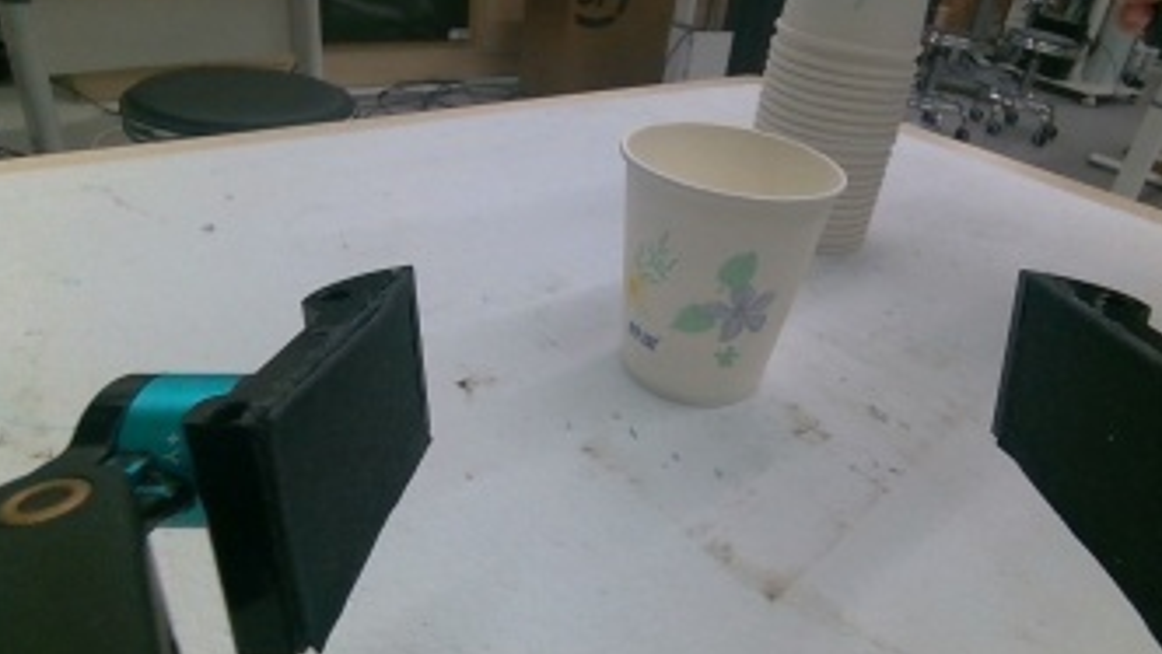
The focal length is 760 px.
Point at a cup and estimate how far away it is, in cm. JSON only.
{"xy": [719, 250], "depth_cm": 22.7}
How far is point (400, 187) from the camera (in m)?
0.387
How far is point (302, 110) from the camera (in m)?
1.109
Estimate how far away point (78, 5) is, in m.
1.505
